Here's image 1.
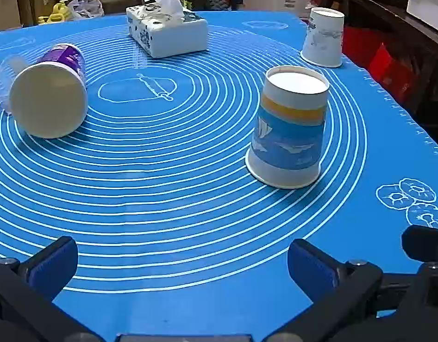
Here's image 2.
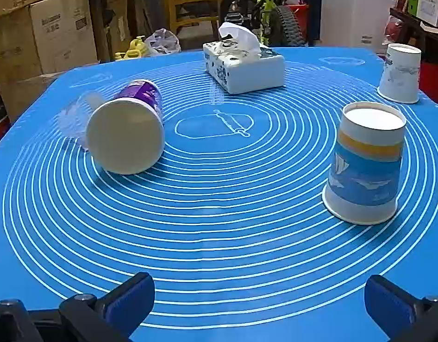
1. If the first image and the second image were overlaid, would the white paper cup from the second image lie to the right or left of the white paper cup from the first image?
right
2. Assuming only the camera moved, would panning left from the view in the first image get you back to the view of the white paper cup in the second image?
yes
